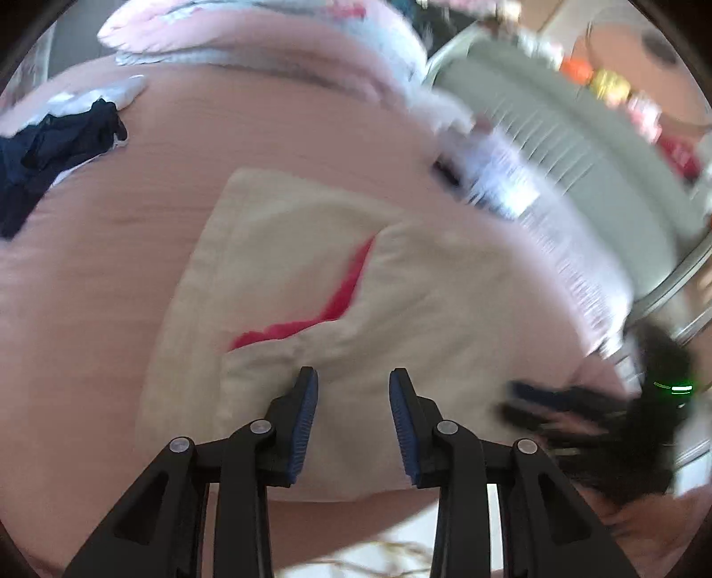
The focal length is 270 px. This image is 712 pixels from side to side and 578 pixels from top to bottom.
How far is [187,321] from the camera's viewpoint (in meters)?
0.154

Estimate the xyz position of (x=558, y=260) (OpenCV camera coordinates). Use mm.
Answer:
(489, -101, 514)

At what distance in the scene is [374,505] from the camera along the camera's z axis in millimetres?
142

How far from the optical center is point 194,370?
14.0 cm

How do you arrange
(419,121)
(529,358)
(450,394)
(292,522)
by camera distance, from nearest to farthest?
(292,522) < (450,394) < (529,358) < (419,121)

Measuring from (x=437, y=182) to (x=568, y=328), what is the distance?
1.181ft

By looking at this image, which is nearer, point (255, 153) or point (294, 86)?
point (255, 153)

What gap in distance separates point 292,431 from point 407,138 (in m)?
0.633

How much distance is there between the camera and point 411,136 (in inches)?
22.03

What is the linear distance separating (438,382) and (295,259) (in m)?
0.144

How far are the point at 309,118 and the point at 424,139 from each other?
326mm

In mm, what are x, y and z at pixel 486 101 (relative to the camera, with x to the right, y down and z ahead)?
(634, -964, 927)

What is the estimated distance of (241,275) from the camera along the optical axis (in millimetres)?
184

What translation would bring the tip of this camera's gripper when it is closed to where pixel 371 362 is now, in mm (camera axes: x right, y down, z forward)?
(12, 4, 45)

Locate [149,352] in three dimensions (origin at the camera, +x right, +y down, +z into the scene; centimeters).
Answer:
(-12.9, 3.1, 13.6)

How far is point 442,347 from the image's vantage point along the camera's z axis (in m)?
0.209

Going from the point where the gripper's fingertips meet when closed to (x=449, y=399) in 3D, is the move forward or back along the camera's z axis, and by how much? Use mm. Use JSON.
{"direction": "forward", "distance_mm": 61}

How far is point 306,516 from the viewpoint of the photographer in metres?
0.125

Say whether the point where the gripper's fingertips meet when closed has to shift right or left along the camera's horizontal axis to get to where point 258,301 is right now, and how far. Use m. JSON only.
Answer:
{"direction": "left", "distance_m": 0.065}

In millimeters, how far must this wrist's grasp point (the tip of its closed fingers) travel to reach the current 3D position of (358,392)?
39

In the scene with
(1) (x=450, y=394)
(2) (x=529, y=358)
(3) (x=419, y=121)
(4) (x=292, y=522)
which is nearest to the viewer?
(4) (x=292, y=522)

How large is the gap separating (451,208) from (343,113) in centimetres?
31.7

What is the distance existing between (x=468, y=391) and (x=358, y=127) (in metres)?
0.494

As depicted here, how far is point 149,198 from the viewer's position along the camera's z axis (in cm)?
19.1

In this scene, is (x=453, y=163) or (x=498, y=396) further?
(x=453, y=163)

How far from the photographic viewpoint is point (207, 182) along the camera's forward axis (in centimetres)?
22.8

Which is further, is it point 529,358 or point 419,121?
point 419,121
